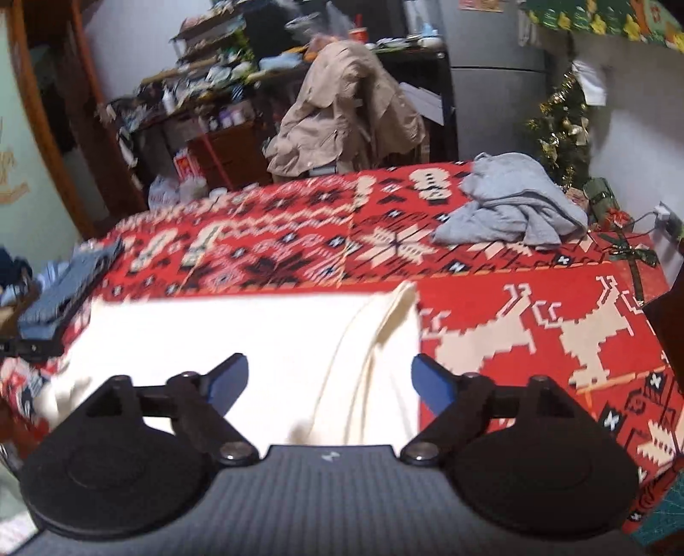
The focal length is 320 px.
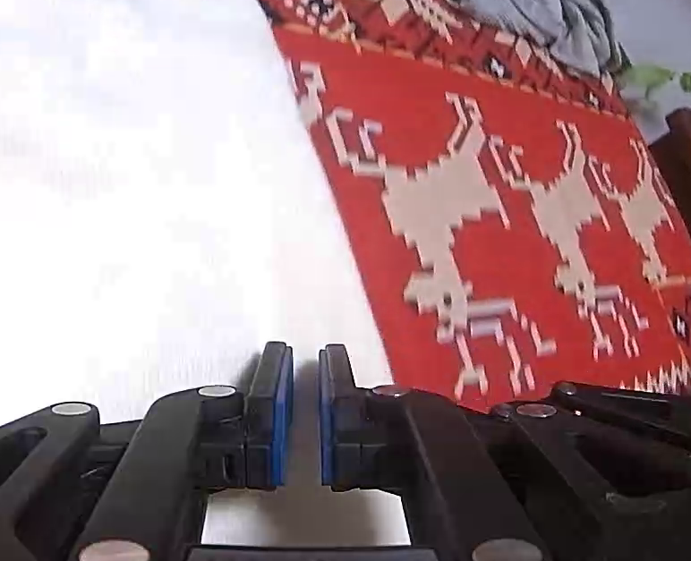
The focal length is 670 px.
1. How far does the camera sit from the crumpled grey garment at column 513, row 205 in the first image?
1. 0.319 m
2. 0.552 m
1
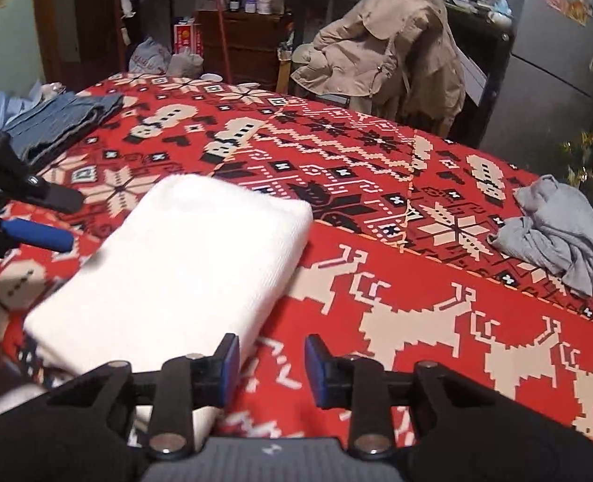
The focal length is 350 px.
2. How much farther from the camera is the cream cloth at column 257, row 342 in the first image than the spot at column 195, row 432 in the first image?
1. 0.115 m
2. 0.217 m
2
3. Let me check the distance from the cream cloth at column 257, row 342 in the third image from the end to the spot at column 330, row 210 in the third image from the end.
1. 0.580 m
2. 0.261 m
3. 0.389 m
2
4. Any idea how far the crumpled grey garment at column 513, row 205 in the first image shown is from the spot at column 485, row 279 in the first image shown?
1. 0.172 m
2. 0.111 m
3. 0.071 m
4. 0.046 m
2
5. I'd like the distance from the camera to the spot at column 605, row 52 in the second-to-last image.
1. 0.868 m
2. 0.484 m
2
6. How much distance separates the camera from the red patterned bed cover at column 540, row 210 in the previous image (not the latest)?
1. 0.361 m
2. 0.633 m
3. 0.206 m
1
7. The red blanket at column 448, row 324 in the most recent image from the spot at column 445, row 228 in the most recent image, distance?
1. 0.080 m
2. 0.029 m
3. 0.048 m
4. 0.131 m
4
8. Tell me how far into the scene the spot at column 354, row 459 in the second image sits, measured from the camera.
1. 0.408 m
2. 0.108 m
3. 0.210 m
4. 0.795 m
2
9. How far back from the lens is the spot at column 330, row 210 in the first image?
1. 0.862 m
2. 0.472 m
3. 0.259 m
2
